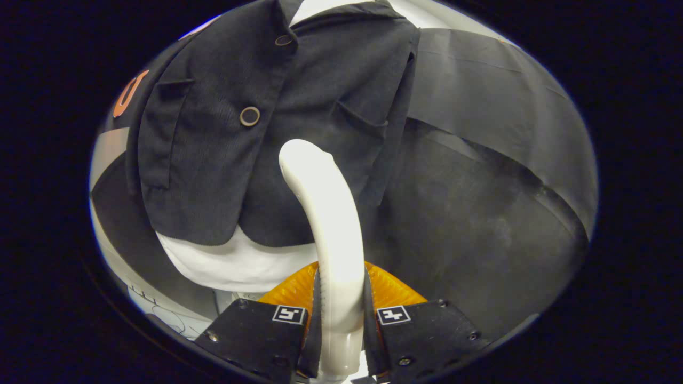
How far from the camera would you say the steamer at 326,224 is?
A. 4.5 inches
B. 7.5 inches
A. 4.5 inches
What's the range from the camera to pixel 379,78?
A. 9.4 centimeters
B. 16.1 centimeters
B. 16.1 centimeters
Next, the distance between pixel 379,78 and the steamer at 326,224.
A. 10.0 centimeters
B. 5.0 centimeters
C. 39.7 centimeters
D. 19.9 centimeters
D. 19.9 centimeters
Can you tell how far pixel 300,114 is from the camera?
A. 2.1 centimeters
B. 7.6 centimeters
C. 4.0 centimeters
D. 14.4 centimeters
D. 14.4 centimeters
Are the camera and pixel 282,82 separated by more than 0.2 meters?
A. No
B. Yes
A. No
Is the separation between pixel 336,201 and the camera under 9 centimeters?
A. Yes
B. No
B. No
